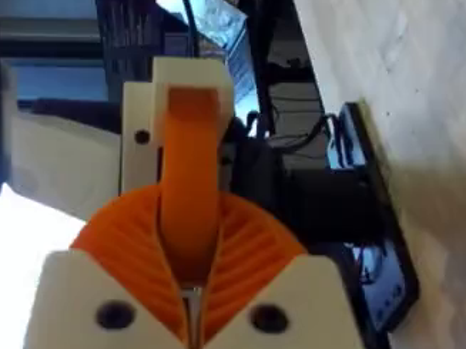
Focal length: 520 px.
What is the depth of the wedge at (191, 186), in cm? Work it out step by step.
Actual span ≈ 1.7 cm
Endpoints: (160, 186), (219, 187)
Span in pixels = sqrt((219 - 160)^2 + (187 - 186)^2) = 59 px
Depth = focal length * actual span / span in pixels = 520 * 1.7 / 59 = 15.0 cm
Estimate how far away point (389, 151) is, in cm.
40.6
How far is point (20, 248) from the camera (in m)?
2.642
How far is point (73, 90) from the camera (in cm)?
355.9
